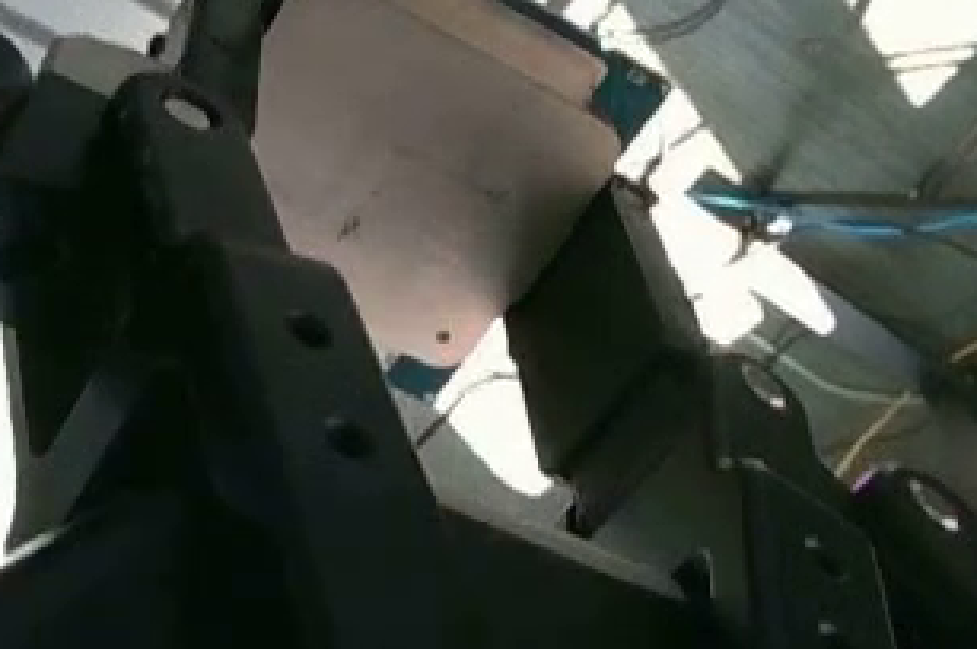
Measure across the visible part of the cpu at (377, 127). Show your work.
Real size ~ 4.1 cm
Edges: (261, 55), (561, 242)
Apparent size = sqrt((561 - 261)**2 + (242 - 55)**2) = 354 px
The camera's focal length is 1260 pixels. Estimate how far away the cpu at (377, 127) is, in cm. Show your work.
Depth = focal length * real size / apparent size = 1260 * 4.1 / 354 = 14.6 cm
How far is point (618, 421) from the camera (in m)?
0.126
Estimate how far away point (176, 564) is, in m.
0.074
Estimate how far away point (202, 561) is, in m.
0.075
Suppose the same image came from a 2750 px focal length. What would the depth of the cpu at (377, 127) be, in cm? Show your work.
Depth = focal length * real size / apparent size = 2750 * 4.1 / 354 = 31.9 cm
